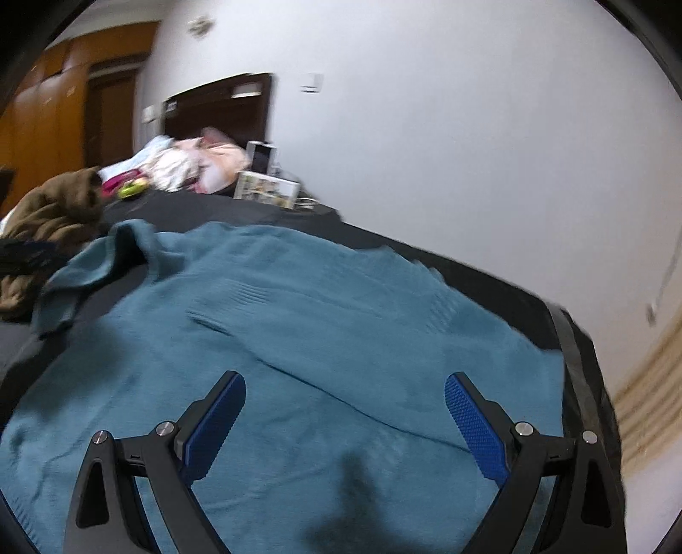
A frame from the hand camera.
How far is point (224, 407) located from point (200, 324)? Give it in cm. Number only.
17.1
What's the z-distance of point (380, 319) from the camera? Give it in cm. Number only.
27.4
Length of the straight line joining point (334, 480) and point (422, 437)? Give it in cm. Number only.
7.6
